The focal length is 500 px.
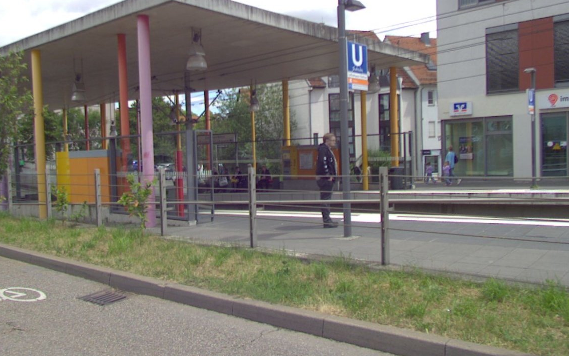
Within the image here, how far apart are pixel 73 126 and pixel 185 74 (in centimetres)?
3705

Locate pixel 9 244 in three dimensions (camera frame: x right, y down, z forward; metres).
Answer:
(-4.62, 1.09, 7.96)

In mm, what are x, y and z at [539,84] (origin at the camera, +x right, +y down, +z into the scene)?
(10708, -3876, 22572)

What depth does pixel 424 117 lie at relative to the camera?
45.4m

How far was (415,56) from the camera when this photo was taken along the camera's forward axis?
20044 millimetres

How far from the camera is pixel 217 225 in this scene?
11492mm

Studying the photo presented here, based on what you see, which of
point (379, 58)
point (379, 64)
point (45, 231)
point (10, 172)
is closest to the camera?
point (45, 231)

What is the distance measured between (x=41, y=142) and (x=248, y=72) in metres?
9.37

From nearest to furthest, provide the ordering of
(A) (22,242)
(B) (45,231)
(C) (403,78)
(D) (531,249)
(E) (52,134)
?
1. (D) (531,249)
2. (A) (22,242)
3. (B) (45,231)
4. (C) (403,78)
5. (E) (52,134)

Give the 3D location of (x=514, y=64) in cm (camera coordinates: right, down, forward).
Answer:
(999, -484, 2320)

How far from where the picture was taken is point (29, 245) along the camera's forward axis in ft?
25.6

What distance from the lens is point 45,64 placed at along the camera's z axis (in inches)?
696

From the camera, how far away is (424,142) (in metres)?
45.6

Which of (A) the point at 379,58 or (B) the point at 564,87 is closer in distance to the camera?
(A) the point at 379,58

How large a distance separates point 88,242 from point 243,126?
3511cm

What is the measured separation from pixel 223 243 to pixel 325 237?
5.91 feet

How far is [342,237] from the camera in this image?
28.7 ft

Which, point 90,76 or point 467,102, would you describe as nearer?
point 90,76

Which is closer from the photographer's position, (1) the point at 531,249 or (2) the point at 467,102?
(1) the point at 531,249

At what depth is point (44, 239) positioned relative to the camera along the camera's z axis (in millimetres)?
8194

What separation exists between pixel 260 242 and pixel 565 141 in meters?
18.2

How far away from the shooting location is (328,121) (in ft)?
136

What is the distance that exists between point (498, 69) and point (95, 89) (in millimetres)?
19553
